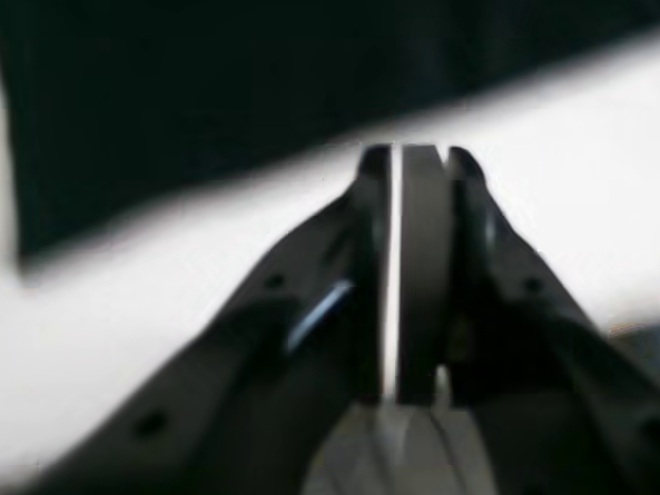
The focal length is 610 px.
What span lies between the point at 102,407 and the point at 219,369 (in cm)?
17.1

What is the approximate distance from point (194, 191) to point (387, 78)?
0.257ft

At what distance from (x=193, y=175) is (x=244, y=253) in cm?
3.4

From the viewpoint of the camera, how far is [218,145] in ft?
0.715

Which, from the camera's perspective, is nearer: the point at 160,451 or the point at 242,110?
the point at 160,451

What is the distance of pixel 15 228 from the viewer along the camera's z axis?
0.245m

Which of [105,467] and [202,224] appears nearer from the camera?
[105,467]

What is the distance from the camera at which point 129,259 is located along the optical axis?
0.742 ft

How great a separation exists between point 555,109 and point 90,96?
16.9 cm

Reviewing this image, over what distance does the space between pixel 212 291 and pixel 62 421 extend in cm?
7.2

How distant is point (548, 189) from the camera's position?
181mm

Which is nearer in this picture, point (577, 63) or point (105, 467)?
point (105, 467)

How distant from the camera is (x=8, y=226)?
24.6 centimetres

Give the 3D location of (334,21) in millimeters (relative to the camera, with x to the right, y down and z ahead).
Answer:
(2, -78, 207)

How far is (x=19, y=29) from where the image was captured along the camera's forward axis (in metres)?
0.250

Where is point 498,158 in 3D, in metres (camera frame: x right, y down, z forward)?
(0.054, -0.028, 0.187)

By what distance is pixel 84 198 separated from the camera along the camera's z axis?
0.771 feet

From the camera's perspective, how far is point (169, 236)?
8.72 inches

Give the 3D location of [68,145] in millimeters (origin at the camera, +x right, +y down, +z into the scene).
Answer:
(-96, -39, 239)

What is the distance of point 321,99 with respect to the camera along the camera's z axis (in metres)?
0.206
